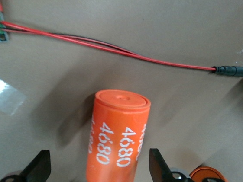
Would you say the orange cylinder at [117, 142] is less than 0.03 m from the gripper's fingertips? No.
